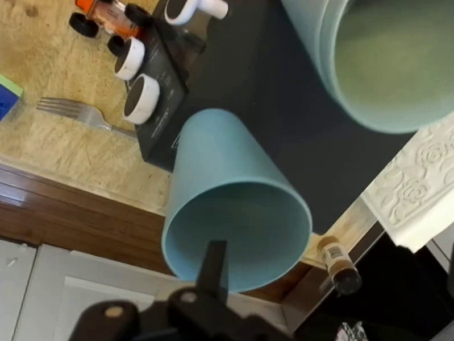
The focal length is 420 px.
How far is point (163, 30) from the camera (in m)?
0.415
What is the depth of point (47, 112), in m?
0.507
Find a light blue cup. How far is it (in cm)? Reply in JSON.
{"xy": [235, 201], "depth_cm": 31.8}
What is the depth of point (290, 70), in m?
0.326
